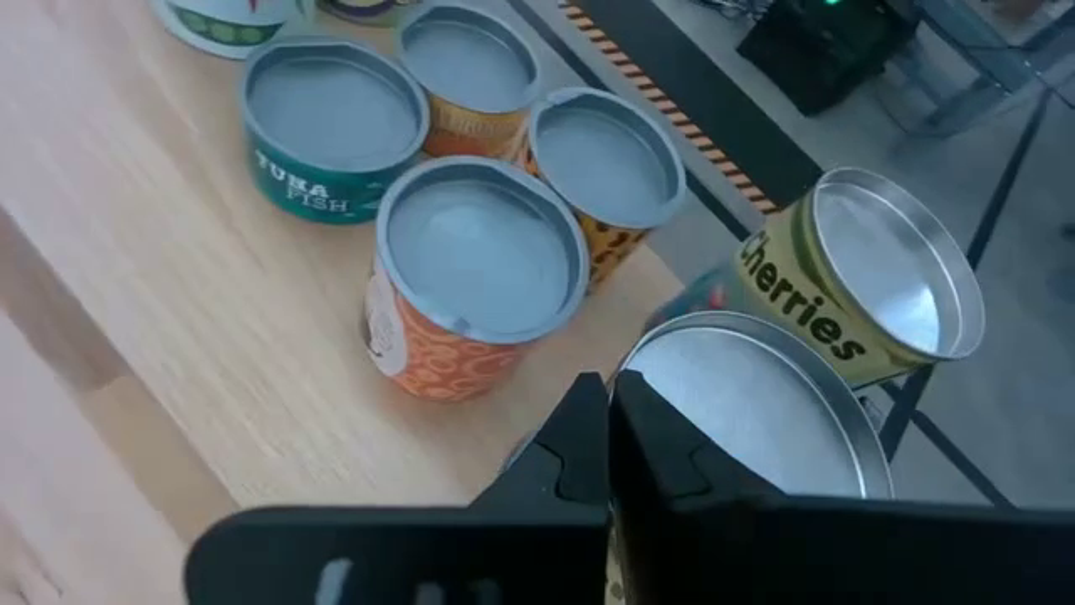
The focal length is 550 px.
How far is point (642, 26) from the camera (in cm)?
180.5
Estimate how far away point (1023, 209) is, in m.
2.39
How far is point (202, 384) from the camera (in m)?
0.17
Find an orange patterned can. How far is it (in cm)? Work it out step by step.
Position in the image: (598, 150)
Edges: (557, 89), (643, 238)
Apparent size = sqrt((643 - 557)^2 + (238 - 89)^2) = 172 px
True size ≈ 6.5 cm
Distance = focal length * true size / apparent size = 550 * 6.5 / 172 = 20.8 cm
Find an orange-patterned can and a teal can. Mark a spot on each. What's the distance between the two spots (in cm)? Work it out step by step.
Orange-patterned can: pixel (479, 274), depth ≈ 15.9 cm
Teal can: pixel (333, 101), depth ≈ 20.0 cm
Difference in the image plane ≈ 8.8 cm
Depth difference = 20.0 - 15.9 = 4.1 cm
Straight-line distance = sqrt(difference in the image plane^2 + depth difference^2) = sqrt(8.8^2 + 4.1^2) = 9.7 cm
